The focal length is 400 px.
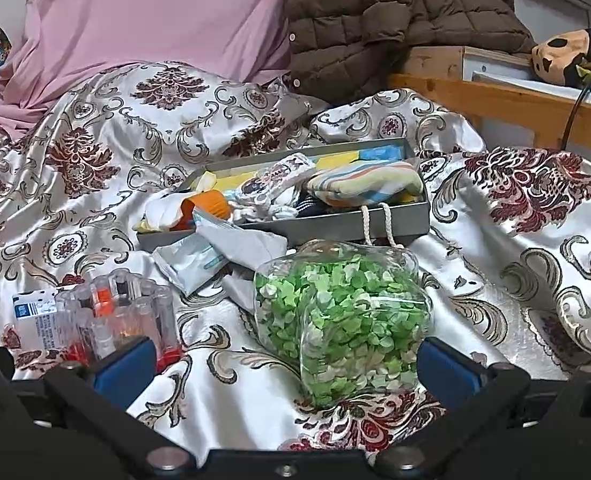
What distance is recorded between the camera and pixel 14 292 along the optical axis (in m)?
0.34

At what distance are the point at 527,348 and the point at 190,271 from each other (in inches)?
12.28

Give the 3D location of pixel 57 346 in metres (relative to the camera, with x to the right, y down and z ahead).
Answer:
(-0.208, 0.091, 0.294)

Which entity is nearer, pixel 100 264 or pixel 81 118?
pixel 100 264

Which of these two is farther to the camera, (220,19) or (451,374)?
(220,19)

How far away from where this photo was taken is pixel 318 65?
3.065 ft

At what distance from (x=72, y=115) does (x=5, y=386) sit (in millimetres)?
828

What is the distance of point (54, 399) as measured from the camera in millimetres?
74

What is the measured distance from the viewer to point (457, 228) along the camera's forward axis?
1.417 feet

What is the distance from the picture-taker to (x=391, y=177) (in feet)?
1.33

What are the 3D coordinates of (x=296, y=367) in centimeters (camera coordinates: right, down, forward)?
(0.1, 9.7, 29.4)

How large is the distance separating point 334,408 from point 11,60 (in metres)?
1.12

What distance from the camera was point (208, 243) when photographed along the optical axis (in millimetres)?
396

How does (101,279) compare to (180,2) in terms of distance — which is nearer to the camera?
(101,279)

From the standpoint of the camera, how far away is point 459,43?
30.41 inches

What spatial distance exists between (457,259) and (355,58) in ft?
2.20

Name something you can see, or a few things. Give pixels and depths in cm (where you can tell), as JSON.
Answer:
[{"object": "striped cloth", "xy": [363, 183], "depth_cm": 39.7}, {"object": "grey tray", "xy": [346, 232]}, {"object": "grey sock", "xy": [243, 245], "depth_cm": 39.7}, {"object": "brown quilted jacket", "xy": [392, 4], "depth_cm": 74.0}]

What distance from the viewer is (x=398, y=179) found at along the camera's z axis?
407 mm
